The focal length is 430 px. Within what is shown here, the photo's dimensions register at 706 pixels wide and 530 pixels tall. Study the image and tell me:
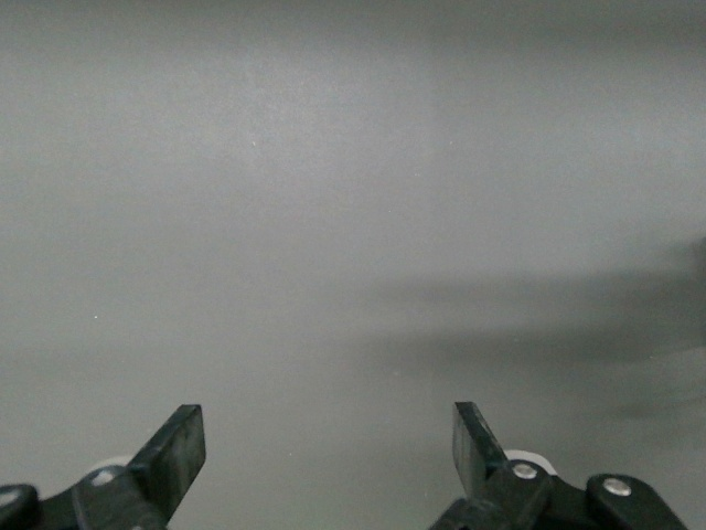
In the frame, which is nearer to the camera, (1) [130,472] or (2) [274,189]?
(1) [130,472]

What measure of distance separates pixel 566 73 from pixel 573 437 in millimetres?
454

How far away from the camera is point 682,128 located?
19.09 inches

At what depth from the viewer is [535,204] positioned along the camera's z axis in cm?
50.5

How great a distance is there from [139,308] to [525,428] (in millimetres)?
524

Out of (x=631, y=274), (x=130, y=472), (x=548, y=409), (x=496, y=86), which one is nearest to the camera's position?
(x=130, y=472)

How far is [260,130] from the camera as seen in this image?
0.495m

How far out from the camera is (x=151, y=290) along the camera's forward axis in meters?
0.535

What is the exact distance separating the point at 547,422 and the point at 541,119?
14.98 inches

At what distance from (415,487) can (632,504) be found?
54.8 centimetres

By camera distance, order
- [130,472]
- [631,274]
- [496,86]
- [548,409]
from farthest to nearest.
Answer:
[548,409] → [631,274] → [496,86] → [130,472]

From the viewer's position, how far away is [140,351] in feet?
1.807

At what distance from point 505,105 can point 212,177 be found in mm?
350

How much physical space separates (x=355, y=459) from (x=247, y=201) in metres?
0.366

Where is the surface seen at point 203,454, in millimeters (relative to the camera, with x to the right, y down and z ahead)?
(-56, 67, 155)

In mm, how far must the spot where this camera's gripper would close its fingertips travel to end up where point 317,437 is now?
437

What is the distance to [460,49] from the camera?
47.4cm

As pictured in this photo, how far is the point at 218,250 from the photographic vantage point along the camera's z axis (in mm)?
523

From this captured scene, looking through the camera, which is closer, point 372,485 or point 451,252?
point 451,252

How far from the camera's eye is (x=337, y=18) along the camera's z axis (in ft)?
1.544

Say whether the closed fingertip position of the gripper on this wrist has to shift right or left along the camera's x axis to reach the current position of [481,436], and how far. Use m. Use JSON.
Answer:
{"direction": "right", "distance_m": 0.046}

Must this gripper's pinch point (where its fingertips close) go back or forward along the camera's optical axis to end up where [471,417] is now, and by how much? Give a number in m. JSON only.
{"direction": "back", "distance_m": 0.031}

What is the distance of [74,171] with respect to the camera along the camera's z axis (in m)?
0.508

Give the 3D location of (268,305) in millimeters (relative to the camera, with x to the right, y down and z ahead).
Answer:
(-110, 44, 535)

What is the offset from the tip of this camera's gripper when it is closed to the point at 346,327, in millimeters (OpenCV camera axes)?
(-2, 10, 373)

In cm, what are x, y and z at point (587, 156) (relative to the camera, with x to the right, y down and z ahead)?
(26.8, -13.2, 49.3)
